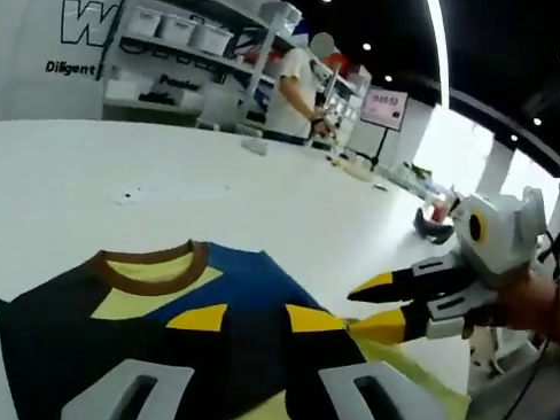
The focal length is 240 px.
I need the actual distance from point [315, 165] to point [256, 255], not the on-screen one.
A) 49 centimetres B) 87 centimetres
B
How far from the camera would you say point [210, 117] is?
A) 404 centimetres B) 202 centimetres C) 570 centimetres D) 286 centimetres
B
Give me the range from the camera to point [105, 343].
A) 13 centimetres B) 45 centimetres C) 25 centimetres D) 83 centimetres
A
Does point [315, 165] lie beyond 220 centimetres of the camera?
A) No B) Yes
A
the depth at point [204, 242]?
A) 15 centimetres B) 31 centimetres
B
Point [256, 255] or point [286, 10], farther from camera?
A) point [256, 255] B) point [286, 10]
B
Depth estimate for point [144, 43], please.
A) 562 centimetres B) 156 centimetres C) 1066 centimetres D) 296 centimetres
B
